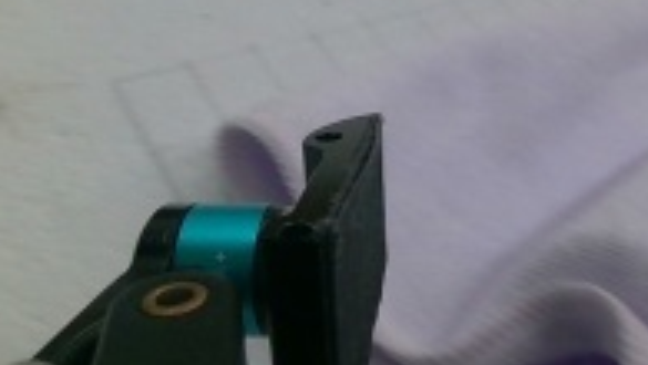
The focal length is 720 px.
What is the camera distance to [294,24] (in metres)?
0.219

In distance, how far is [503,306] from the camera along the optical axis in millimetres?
144

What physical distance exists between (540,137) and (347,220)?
0.149 metres

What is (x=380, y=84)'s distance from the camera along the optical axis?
0.206 meters

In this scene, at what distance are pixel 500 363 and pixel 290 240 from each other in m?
0.076

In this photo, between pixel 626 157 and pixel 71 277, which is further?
pixel 626 157

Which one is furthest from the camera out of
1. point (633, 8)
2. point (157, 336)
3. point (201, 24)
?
point (633, 8)

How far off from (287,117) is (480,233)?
5.8 centimetres

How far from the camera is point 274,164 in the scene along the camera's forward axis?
0.183 meters

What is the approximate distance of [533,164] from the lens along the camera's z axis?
20.5 centimetres

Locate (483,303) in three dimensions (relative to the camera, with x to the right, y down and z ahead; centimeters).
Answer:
(3.7, 2.8, 16.3)

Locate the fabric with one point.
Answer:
(556,240)

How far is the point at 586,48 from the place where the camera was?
0.240 metres

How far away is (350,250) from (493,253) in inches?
4.34

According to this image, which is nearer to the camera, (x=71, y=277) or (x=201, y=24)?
(x=71, y=277)

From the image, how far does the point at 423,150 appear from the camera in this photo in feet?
0.650

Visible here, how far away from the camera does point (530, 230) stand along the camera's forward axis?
0.619 ft

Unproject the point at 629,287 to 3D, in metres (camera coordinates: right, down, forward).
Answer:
(0.064, 0.022, 0.144)
